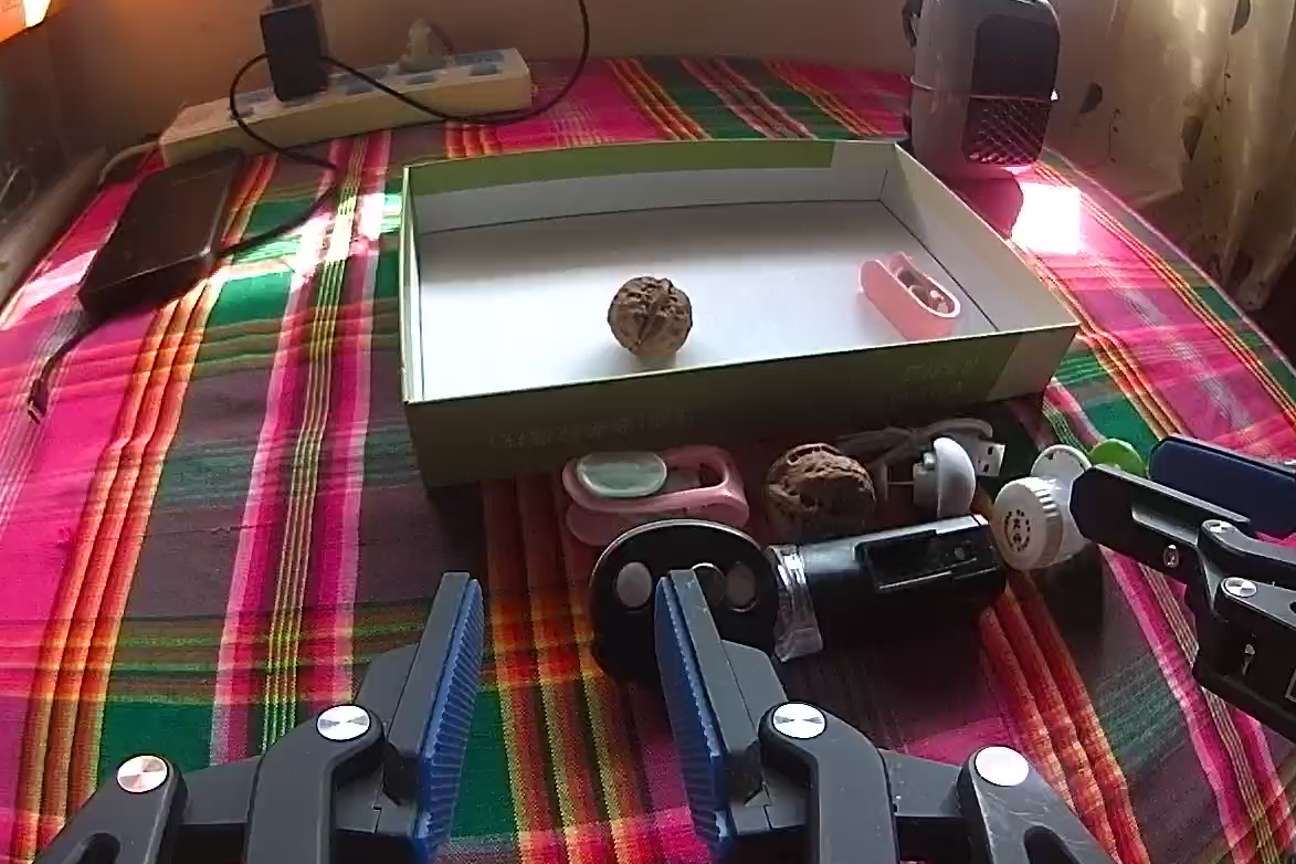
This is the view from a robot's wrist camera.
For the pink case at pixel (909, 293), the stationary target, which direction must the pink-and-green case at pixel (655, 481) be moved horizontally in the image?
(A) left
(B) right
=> (B) right
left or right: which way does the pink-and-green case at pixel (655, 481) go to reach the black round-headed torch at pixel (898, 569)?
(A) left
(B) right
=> (B) right
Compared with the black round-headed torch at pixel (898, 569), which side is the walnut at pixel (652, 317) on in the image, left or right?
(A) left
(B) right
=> (A) left
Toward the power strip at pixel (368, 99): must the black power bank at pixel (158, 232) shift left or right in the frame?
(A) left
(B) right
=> (B) right
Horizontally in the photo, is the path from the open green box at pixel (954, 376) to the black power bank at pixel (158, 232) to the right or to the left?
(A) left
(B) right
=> (A) left
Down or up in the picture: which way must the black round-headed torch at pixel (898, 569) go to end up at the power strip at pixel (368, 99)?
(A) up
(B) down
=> (A) up
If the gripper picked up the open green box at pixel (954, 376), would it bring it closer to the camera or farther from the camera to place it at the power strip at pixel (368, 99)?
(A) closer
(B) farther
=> (B) farther
